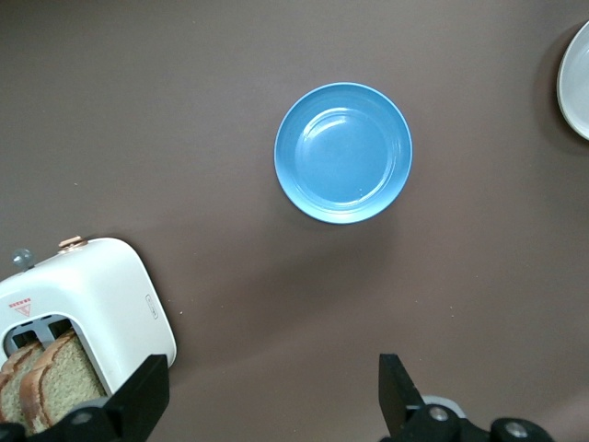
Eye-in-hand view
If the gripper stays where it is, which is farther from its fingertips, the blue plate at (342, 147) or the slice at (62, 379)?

the blue plate

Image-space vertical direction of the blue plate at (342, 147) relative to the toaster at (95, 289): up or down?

up

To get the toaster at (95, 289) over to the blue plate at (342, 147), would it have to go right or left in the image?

right

